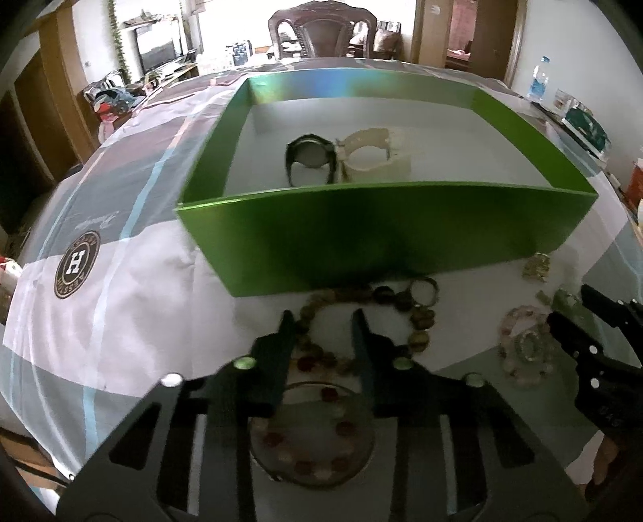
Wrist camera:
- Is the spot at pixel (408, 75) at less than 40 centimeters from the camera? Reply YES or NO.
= YES
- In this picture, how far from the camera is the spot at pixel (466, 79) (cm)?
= 52.2
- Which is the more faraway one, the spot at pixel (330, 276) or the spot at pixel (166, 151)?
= spot at pixel (166, 151)
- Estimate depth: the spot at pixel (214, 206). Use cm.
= 8.0
